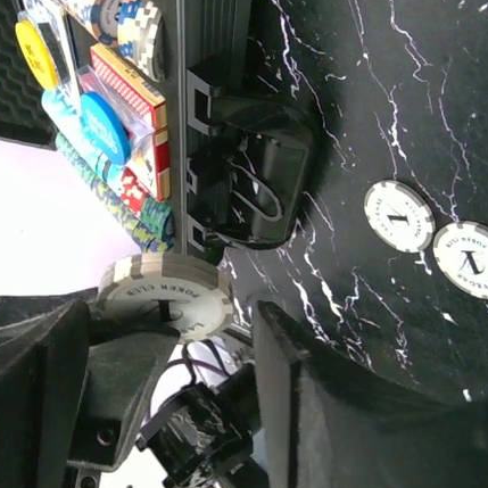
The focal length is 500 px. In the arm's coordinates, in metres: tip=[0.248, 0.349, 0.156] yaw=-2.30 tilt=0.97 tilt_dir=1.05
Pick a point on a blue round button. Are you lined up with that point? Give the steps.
Blue round button: pixel (105, 133)
Going straight down, the gripper lands at: (169, 311)
Error right in the picture ≈ -0.158 m
Error up in the picture ≈ -0.092 m, after correcting for the viewing angle (in raw pixels, the point is above the landing spot)
Picture right, in the arm's axes = (cos(yaw), sin(yaw)) = (cos(-2.30), sin(-2.30)) = (-0.666, -0.746)
Picture up, in the arm's axes = (-sin(yaw), cos(yaw)) = (0.746, -0.666)
Move = error right · picture right + error up · picture up = -0.158 · (-0.666, -0.746) + (-0.092) · (0.746, -0.666) = (0.037, 0.179) m
New position = tip + move = (0.248, 0.349) + (0.037, 0.179) = (0.285, 0.528) m
Distance to move = √(0.037² + 0.179²) = 0.183 m
Lined up (within 0.02 m)? 0.183 ≥ 0.02, so no
